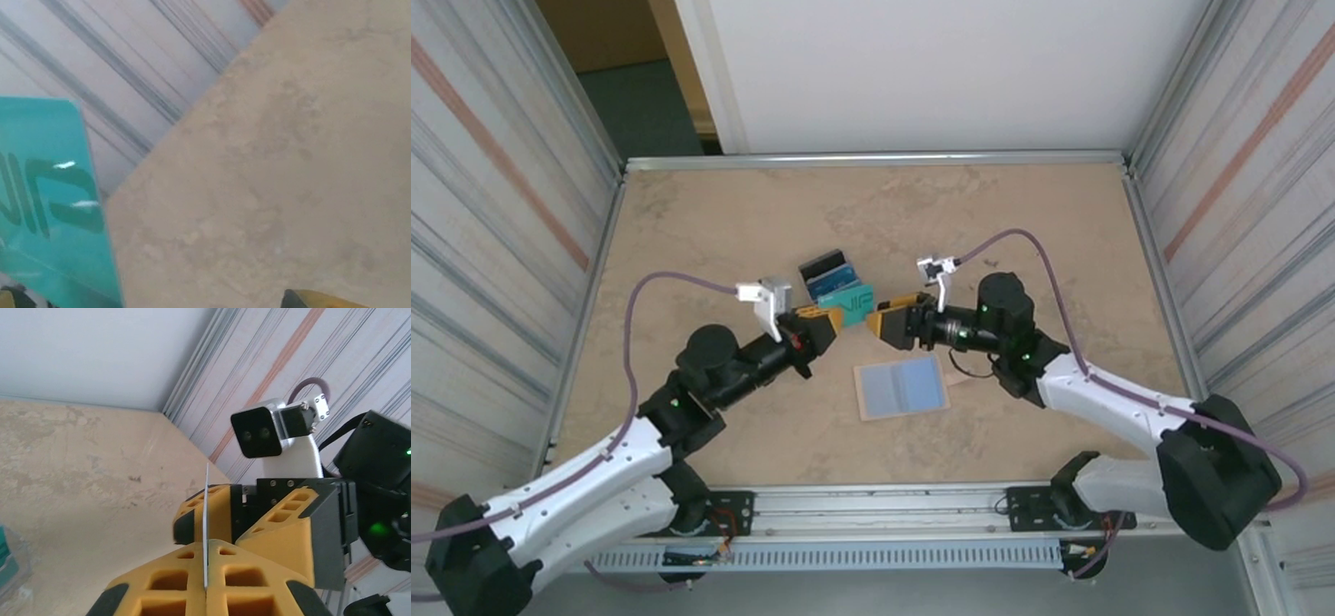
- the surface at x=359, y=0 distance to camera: 559mm
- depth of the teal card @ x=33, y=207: 96mm
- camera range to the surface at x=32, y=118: 84mm
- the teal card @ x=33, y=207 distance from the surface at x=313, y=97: 438mm
